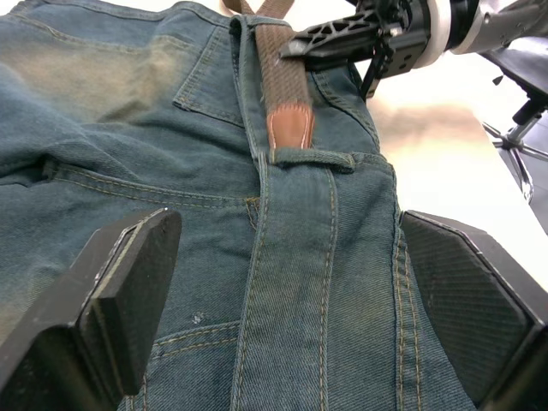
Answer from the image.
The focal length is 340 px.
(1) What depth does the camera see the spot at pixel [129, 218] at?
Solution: Looks like 7.8 centimeters.
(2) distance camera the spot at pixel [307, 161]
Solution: Estimated at 19.8 centimeters.
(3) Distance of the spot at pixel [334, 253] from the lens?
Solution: 17.4 centimeters, roughly.
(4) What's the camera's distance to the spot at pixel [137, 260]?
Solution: The spot at pixel [137, 260] sits about 6.4 centimeters away.
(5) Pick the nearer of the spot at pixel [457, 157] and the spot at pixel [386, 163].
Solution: The spot at pixel [386, 163] is the nearer one.
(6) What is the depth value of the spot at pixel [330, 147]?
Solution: Roughly 23.0 centimeters from the viewpoint.
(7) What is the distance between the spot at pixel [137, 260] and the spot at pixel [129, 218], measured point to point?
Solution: 1.8 centimeters or so.
